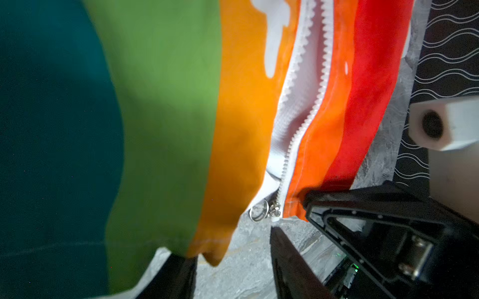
**Question:** From the slider near (276, 208), is the gripper toward the right or left edge of the image?
**Answer:** Left.

**Question:** Looking across the image horizontally, which side of the gripper fingers is the red-side teeth near (292, 144) on?
**Answer:** Right.

**Question:** To bring the slider near (276, 208) over to the red-side teeth near (292, 144), does the robot need to move it down or up in the image?
**Answer:** Up.

